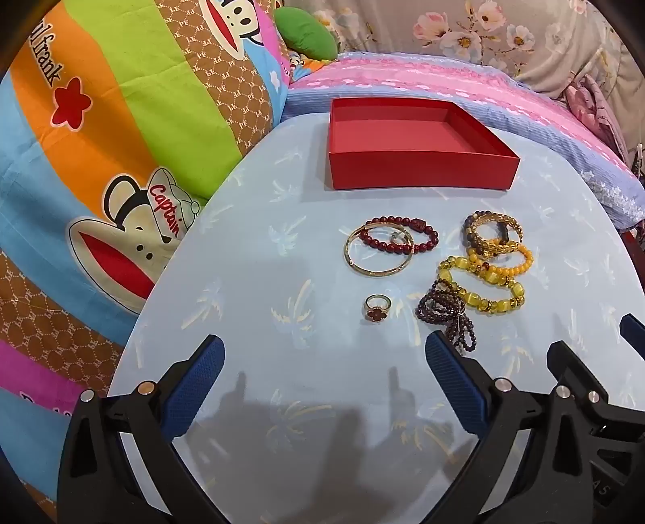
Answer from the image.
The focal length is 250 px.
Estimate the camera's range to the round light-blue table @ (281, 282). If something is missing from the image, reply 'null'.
21.2 cm
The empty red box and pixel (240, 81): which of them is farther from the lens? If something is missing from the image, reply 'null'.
pixel (240, 81)
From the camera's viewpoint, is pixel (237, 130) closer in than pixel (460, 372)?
no
